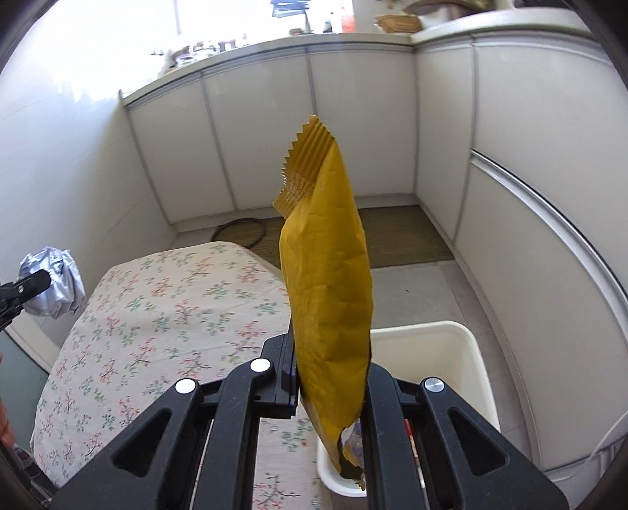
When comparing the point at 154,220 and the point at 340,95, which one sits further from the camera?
the point at 154,220

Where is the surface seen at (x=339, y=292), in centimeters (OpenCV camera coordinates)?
(0.8, 0.9, 6.4)

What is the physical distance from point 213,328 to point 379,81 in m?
0.922

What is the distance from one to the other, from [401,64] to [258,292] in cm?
90.6

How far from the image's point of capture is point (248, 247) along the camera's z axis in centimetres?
96.4

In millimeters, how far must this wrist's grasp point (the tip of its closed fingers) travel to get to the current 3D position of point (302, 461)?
200

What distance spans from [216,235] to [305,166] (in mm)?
1094

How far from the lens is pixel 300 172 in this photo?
7.3 cm

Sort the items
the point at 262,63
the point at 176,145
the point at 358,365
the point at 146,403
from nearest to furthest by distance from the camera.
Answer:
the point at 358,365 → the point at 146,403 → the point at 262,63 → the point at 176,145

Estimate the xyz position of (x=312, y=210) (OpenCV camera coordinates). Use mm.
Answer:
(1, -14, 66)

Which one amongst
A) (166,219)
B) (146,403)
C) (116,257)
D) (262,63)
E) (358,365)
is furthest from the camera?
(166,219)

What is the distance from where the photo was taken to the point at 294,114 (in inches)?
30.58

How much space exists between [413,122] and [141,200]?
1.195m

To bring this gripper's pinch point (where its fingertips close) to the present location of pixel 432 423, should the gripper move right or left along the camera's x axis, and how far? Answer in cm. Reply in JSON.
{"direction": "right", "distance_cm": 3.5}

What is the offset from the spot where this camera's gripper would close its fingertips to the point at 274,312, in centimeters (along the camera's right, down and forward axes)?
(-5.6, 4.7, 24.7)

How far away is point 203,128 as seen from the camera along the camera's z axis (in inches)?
31.08

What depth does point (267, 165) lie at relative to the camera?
2.999ft

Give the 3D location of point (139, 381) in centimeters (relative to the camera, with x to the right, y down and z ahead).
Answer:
(-27.6, 19.8, 28.2)

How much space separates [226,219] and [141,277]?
0.669 meters

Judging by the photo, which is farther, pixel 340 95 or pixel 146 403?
pixel 340 95

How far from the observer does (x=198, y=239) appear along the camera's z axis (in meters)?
1.084

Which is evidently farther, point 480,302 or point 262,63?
point 262,63

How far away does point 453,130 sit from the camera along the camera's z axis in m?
0.542

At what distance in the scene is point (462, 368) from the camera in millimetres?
282

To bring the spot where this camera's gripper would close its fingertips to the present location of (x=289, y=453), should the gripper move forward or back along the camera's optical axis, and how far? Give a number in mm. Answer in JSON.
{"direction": "forward", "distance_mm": 77}

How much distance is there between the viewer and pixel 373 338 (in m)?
0.318

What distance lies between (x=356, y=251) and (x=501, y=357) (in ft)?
2.241
